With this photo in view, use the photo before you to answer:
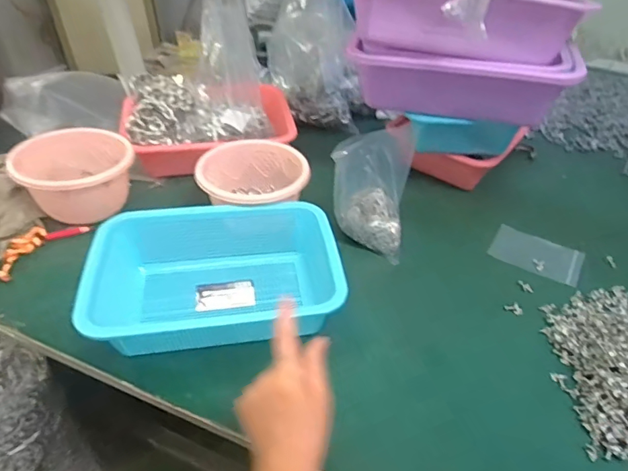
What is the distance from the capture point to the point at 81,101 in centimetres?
75.1

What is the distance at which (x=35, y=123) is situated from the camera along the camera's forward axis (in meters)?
0.753

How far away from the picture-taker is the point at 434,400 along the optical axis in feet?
1.662

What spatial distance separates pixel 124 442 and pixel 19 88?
743mm

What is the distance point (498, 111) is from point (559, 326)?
0.320 metres

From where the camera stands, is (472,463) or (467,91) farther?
(467,91)

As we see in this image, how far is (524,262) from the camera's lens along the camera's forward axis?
0.632 meters

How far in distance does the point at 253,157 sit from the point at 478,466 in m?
0.495

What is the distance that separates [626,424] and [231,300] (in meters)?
0.435

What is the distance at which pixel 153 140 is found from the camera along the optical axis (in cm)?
69.5

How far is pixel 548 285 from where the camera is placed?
1.961 feet

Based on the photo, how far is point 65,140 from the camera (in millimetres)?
671

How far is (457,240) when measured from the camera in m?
0.665

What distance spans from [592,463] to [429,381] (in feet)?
0.558

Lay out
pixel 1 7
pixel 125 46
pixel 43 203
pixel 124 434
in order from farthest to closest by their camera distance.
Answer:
pixel 1 7 → pixel 124 434 → pixel 125 46 → pixel 43 203

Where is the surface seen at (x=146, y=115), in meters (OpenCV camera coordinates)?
(-0.252, -0.181, 0.726)

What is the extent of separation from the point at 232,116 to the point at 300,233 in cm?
23.8

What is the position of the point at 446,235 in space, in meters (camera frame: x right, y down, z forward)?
(0.194, 0.000, 0.666)

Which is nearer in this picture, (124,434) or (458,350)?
(458,350)

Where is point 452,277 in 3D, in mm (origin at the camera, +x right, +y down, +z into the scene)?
(188, 57, 614)

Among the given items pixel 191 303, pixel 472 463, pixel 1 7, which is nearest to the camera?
pixel 472 463

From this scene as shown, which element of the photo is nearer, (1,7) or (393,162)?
(393,162)

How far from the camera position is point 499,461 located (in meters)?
0.462
